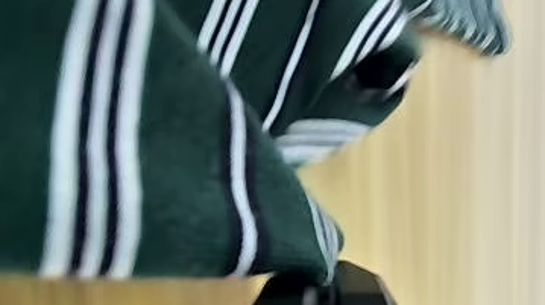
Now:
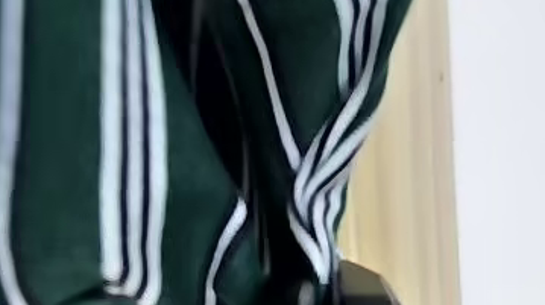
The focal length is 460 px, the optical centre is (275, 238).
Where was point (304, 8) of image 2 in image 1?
moved
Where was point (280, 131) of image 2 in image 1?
moved
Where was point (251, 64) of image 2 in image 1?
moved
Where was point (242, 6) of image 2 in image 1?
moved
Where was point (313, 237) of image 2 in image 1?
moved
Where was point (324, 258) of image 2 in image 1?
moved
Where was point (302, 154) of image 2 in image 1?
moved
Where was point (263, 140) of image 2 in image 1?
moved
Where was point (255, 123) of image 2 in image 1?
moved
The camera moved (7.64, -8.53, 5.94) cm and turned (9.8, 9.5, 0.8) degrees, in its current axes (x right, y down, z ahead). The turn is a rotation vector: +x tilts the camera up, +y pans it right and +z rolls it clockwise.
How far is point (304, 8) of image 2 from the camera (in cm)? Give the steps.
In image 1: it moved, so can't triangulate
Estimated depth ≈ 8.4 cm
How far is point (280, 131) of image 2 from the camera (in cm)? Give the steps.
In image 1: it moved, so can't triangulate
Estimated depth ≈ 8.7 cm
